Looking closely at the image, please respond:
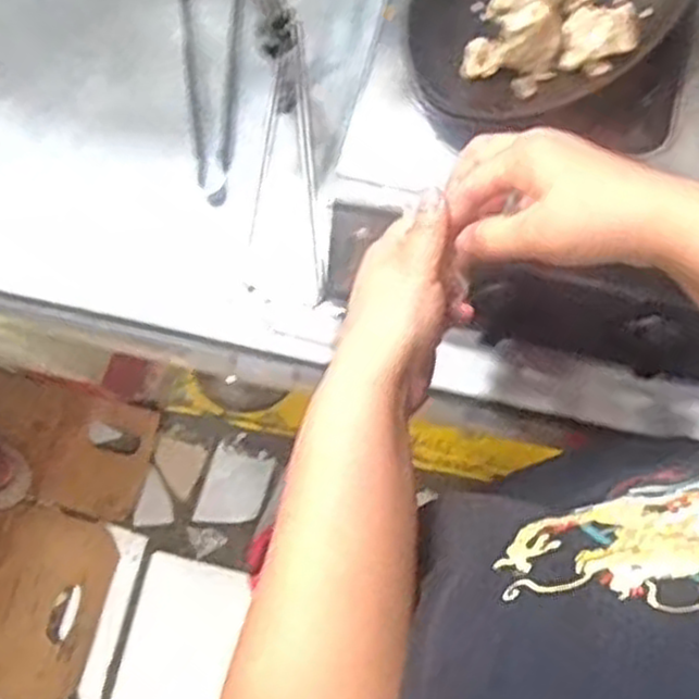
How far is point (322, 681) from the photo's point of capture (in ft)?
1.150

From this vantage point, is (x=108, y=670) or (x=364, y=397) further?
(x=108, y=670)

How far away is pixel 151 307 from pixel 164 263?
0.039 m

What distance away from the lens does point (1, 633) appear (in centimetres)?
135.4

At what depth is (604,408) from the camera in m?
0.644

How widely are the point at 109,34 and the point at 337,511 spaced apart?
53.7 cm

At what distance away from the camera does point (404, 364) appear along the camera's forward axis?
42.8cm

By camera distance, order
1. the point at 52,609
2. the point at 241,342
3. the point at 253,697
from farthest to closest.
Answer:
the point at 52,609
the point at 241,342
the point at 253,697

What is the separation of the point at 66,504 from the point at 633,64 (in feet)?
3.908

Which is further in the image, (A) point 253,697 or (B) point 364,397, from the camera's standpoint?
(B) point 364,397

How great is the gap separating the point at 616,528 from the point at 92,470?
1.291 meters

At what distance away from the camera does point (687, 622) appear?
218 mm

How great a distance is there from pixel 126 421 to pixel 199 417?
132 mm

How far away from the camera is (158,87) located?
2.340 feet

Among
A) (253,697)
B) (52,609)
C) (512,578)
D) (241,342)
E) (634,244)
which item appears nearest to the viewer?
(512,578)

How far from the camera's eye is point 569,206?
0.412 metres

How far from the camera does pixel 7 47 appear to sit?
0.728 metres

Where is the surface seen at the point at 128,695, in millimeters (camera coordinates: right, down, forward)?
(-357, 559, 1354)

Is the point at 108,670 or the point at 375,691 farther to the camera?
the point at 108,670

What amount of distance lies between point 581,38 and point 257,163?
0.278m

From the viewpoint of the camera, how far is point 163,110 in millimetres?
709

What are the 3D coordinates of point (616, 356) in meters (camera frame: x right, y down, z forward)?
(0.193, 0.005, 0.605)

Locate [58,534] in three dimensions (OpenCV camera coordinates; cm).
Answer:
(-49.1, 31.1, 139.8)
